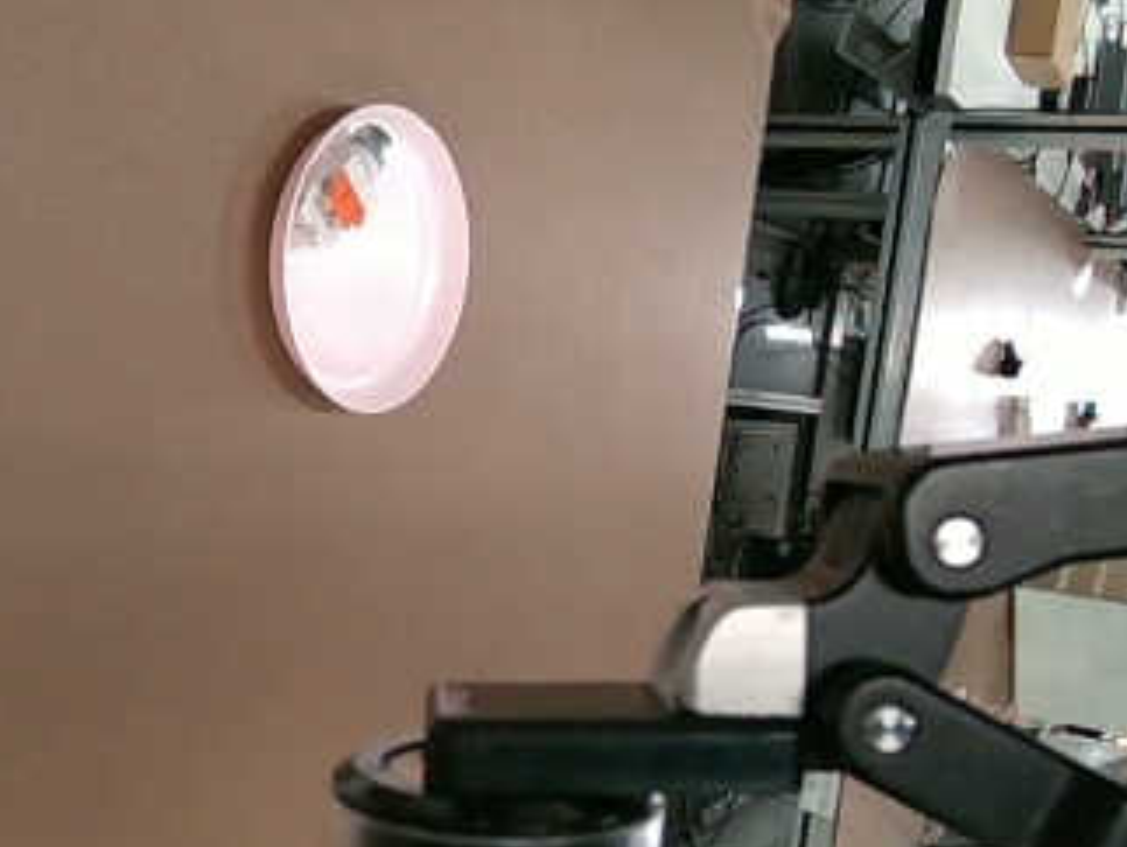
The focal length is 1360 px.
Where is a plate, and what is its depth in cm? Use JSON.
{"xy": [369, 260], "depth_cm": 81.7}
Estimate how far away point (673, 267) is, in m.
1.20
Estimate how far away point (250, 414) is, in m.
0.77
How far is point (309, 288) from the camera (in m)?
0.78
